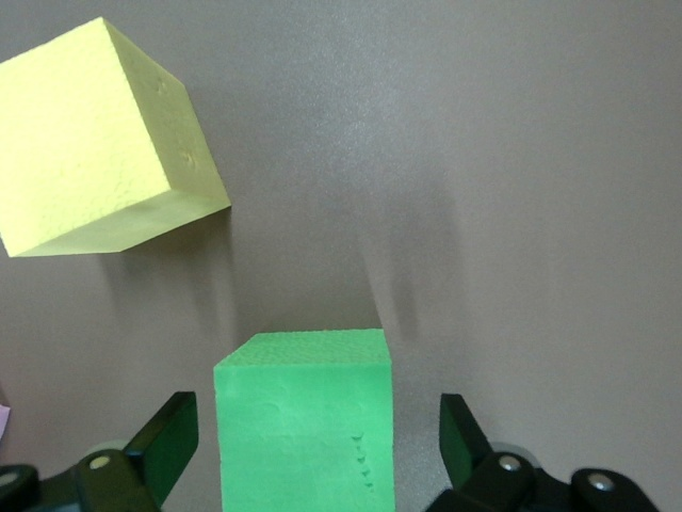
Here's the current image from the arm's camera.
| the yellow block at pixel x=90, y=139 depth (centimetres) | 13.3 |
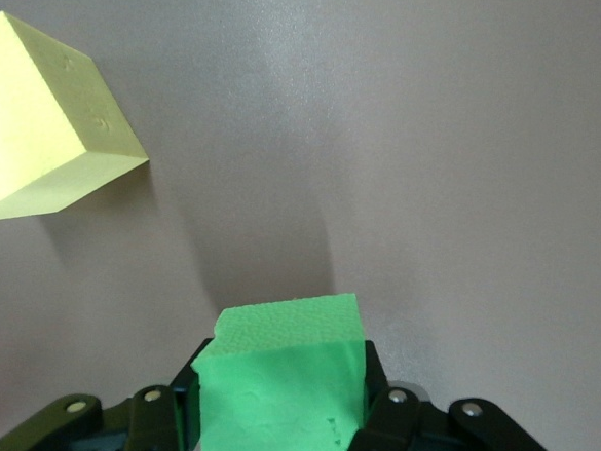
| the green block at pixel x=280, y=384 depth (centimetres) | 12.6 |
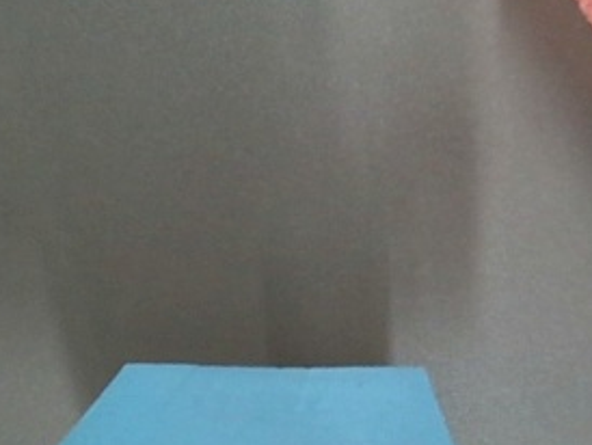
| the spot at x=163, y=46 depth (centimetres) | 18.1 |
